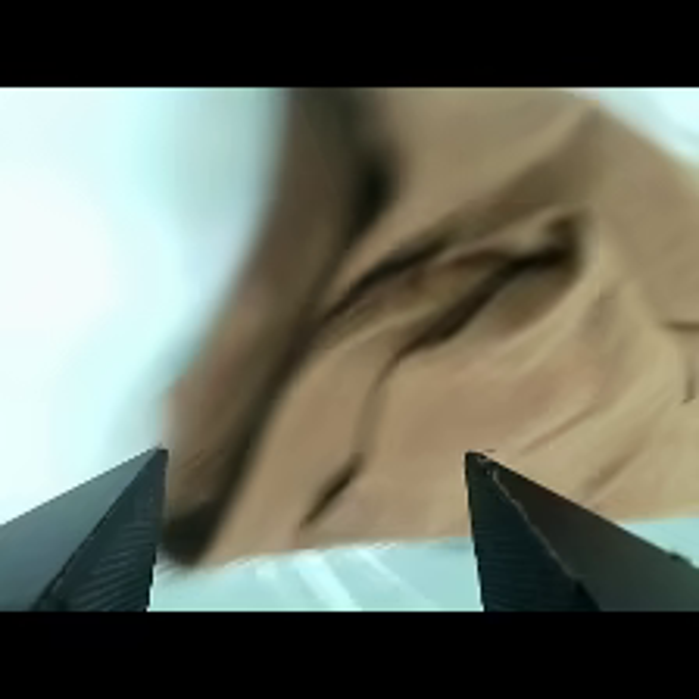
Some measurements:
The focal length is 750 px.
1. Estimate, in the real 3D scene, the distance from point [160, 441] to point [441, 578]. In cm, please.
approx. 19.2 cm
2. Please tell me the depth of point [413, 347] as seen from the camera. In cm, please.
approx. 25.1 cm
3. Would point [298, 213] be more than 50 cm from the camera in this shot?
no
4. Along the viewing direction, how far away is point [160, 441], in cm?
approx. 23.5 cm
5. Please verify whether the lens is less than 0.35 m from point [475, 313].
yes
